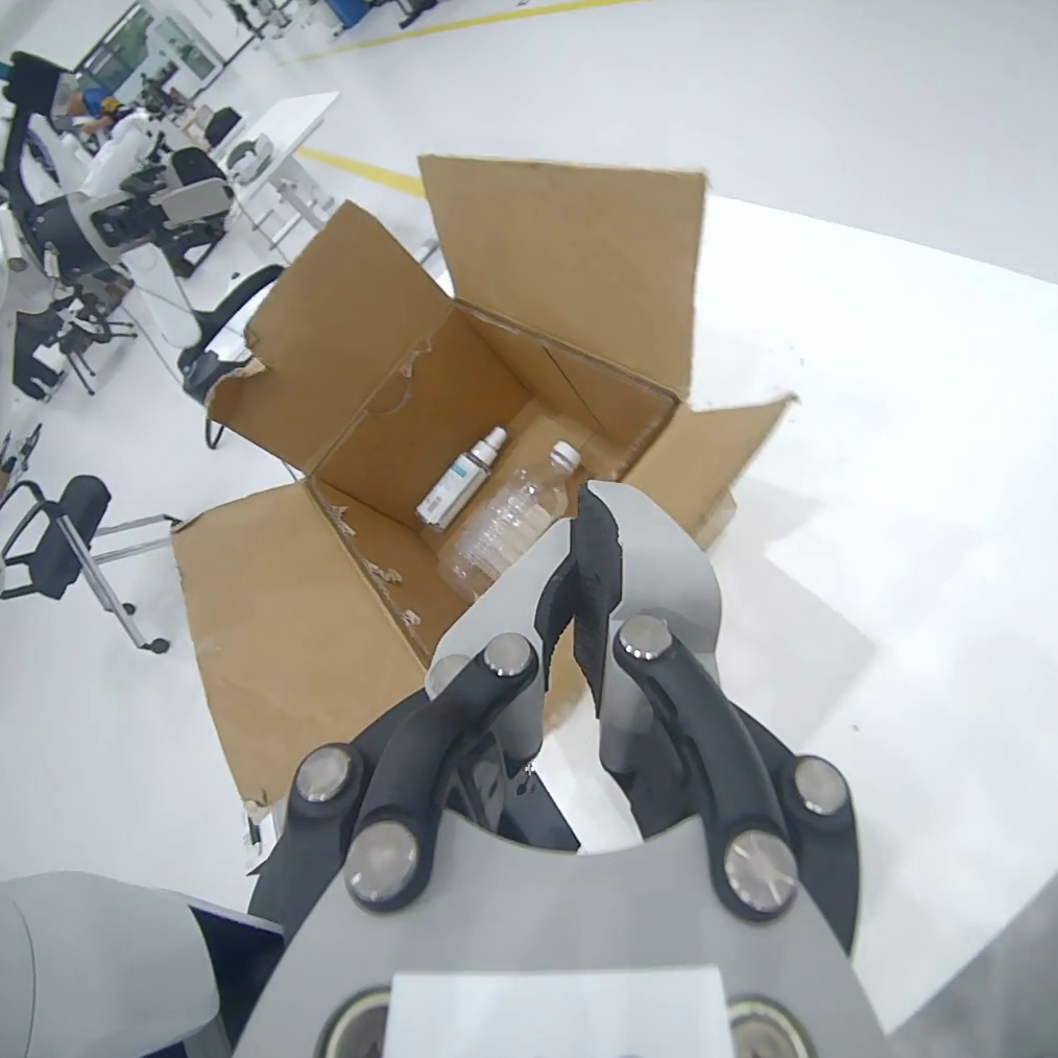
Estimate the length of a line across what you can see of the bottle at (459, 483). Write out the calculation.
Actual size ~ 13.7 cm
Endpoints: (426, 523), (504, 429)
Size in the image = sqrt((504 - 426)**2 + (523 - 429)**2) = 122 px
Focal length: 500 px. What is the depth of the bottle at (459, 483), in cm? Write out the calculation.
Distance from the camera = focal length * actual size / size in the image = 500 * 13.7 / 122 = 56.1 cm
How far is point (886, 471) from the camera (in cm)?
39.0
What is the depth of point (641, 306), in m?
0.294
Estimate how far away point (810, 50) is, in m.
1.582
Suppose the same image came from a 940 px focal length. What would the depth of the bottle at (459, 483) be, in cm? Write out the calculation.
Distance from the camera = focal length * actual size / size in the image = 940 * 13.7 / 122 = 105.6 cm
